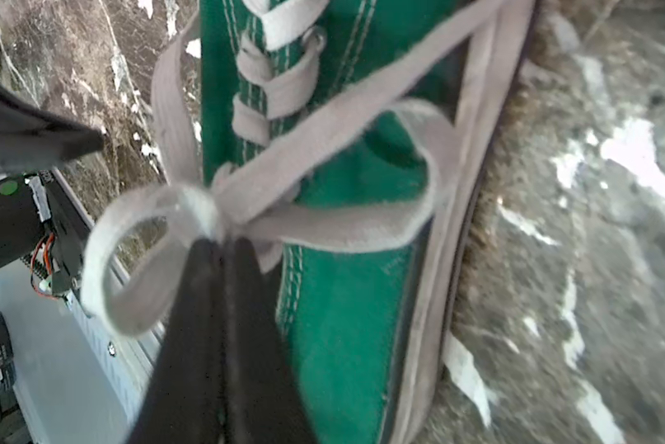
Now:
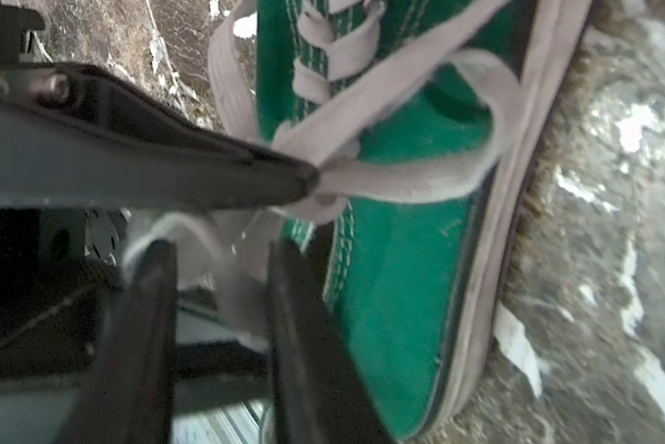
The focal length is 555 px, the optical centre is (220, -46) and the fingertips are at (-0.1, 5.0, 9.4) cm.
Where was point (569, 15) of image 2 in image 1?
[504, 52]
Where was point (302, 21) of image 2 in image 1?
[240, 56]
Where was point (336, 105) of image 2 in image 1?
[277, 151]
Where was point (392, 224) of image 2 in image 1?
[336, 264]
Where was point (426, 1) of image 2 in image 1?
[363, 36]
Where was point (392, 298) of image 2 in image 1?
[339, 335]
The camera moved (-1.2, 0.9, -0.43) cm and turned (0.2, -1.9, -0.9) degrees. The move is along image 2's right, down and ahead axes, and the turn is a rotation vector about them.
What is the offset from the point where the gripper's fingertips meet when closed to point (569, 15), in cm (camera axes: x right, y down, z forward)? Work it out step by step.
Same point in image 1: (504, 52)
Lens distortion: small
Corrected for the turn = (504, 52) rotated by (-0.2, 1.9, 0.9) degrees = (526, 60)
Disparity in y = 60 − 15 = 45 px
Pixels from centre = 60 − (-46) = 106 px
Depth = (focal length × move down − pixels from centre × move ahead) ÷ disparity = (555 × 0.9 − 106 × (-0.43)) ÷ 45 = (499.5 − (-45.58)) ÷ 45 = 545.08 ÷ 45 = 12.1 cm
Right of the camera = (x − centre x) × depth ÷ focal length = (569 − 220) × 12.1 ÷ 555 = 7.6 cm
Down from the camera = (y − centre y) × depth ÷ focal length = (15 − (-46)) × 12.1 ÷ 555 = 1.3 cm
Offset = (right, down, depth) − fingertips = (7.6, 1.3, 12.1) − (-0.1, 5.0, 9.4) = (7.7, -3.7, 2.7) cm
Between the fingers? no
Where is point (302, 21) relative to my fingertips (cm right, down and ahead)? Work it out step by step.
Same point in image 1: (240, 56)
Lens distortion: small
Corrected for the turn = (240, 56) rotated by (-0.2, 1.9, 0.9) degrees = (257, 59)
Disparity in x = 257 − 302 = -45 px
Pixels from centre = 257 − 220 = 37 px
Depth = (focal length × move right − pixels from centre × move ahead) ÷ disparity = (555 × (-1.2) − 37 × (-0.43)) ÷ (-45) = (-666 − (-15.91)) ÷ (-45) = -650.09 ÷ (-45) = 14.4 cm
Right of the camera = (x − centre x) × depth ÷ focal length = (302 − 220) × 14.4 ÷ 555 = 2.1 cm
Down from the camera = (y − centre y) × depth ÷ focal length = (21 − (-46)) × 14.4 ÷ 555 = 1.7 cm
Offset = (right, down, depth) − fingertips = (2.1, 1.7, 14.4) − (-0.1, 5.0, 9.4) = (2.2, -3.3, 5.0) cm
Between the fingers? no
